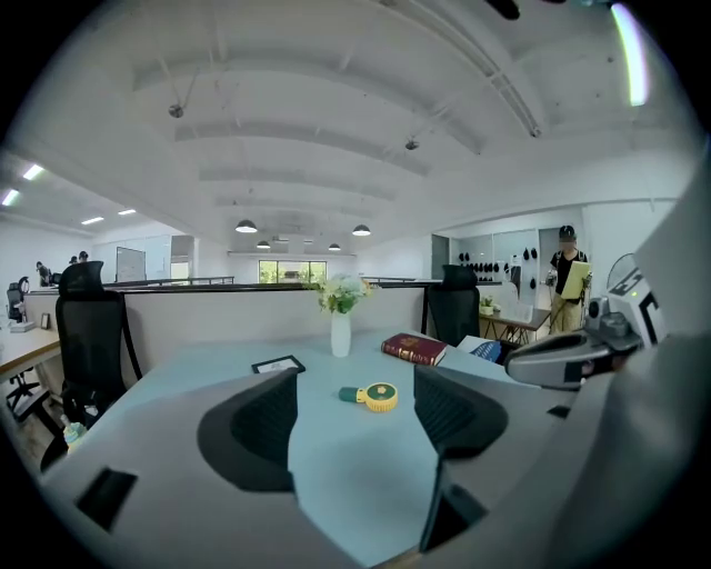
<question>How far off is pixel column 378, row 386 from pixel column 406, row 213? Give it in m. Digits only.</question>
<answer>4.82</answer>
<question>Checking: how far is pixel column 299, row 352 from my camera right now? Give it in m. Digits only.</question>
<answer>0.63</answer>
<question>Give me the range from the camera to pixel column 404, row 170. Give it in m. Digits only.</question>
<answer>3.48</answer>
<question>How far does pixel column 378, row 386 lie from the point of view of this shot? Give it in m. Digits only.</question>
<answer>0.39</answer>
